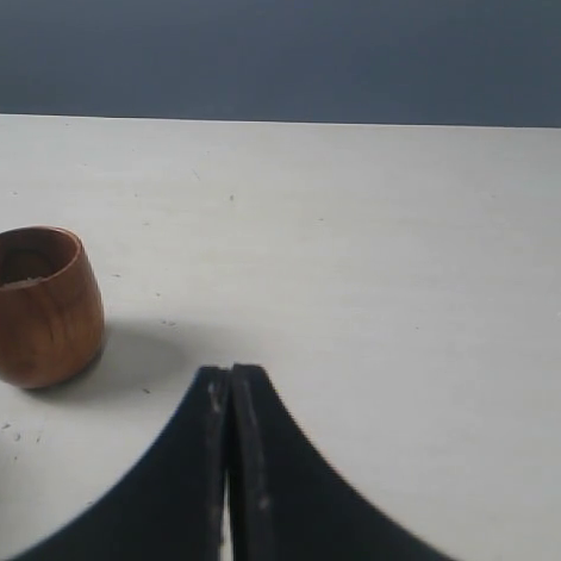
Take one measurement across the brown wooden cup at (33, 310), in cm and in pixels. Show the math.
True size ≈ 9.4 cm
Endpoints: (13, 230), (52, 383)
Size in the image = √((52 − 13)² + (383 − 230)²) = 158 px
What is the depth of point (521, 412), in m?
0.330
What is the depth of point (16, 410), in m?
0.339
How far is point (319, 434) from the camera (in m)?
0.320
